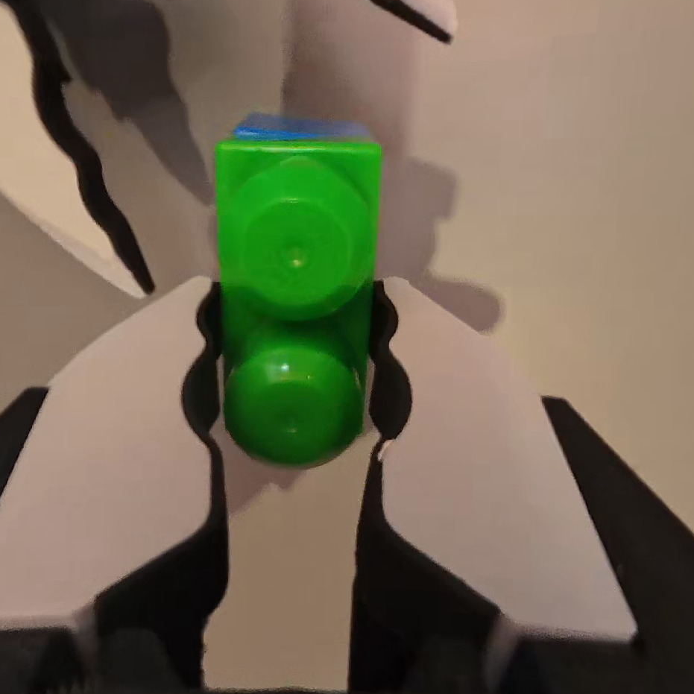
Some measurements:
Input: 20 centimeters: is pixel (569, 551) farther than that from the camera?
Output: no
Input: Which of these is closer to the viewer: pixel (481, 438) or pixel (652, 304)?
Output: pixel (481, 438)
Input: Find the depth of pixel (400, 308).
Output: 11.6 centimeters
